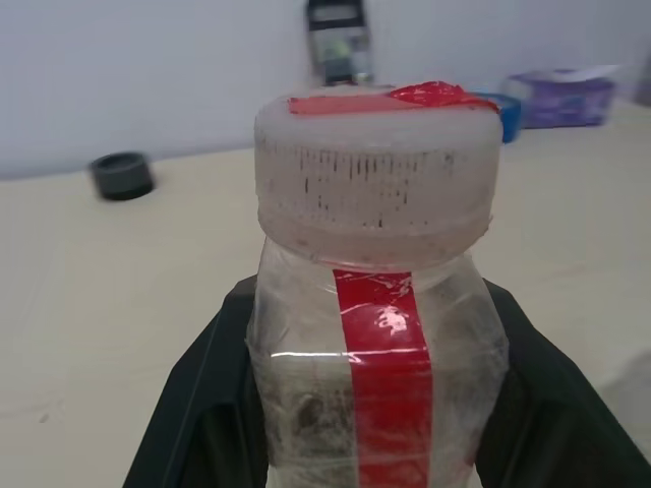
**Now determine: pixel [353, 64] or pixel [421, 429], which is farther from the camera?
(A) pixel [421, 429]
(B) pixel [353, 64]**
B

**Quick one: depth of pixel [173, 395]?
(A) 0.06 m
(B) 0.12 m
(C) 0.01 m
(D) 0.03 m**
A

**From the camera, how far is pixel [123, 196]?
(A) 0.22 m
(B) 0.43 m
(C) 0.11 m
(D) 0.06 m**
B

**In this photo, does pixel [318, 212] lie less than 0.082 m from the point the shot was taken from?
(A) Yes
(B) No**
A

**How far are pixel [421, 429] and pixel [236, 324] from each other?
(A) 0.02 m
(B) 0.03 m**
B

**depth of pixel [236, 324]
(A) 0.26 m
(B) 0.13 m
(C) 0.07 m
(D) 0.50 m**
C

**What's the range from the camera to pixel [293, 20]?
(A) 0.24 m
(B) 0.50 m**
B

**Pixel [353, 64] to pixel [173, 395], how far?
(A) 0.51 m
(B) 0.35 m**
A

